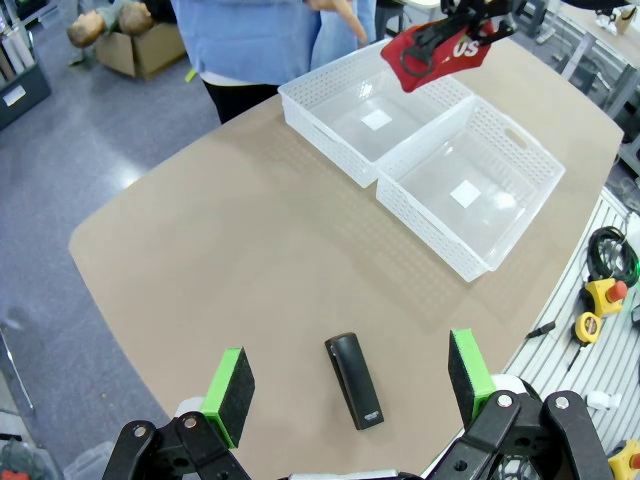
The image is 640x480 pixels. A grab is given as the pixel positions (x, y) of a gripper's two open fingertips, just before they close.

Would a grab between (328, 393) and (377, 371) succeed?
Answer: Yes

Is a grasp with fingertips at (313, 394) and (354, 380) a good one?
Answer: No

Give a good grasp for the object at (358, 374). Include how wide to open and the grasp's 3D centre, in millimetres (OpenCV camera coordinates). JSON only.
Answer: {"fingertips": [[332, 388], [372, 374]], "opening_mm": 52, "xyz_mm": [39, 165, 421]}

